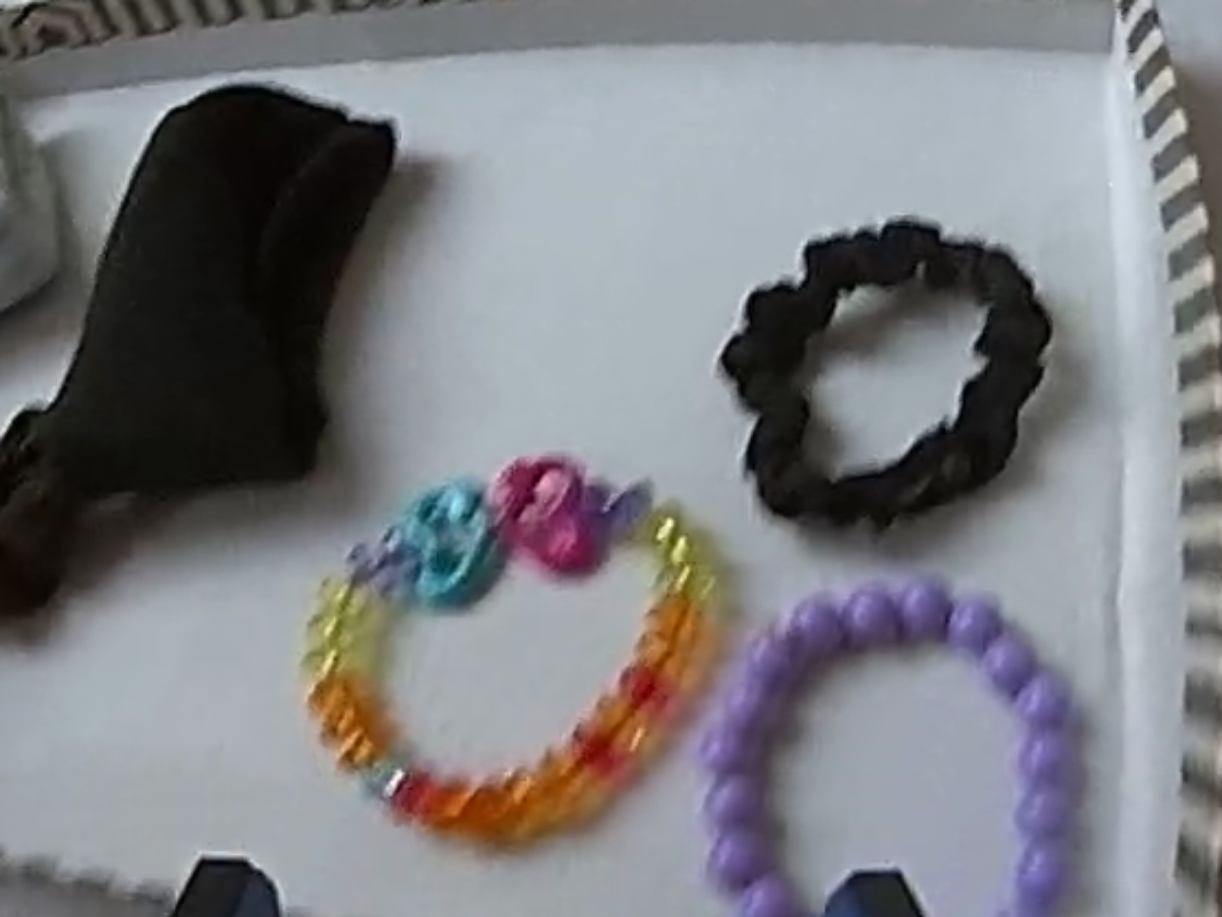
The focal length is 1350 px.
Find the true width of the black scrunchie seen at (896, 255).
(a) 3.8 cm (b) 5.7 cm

b

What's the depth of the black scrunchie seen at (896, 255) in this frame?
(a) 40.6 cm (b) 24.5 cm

b

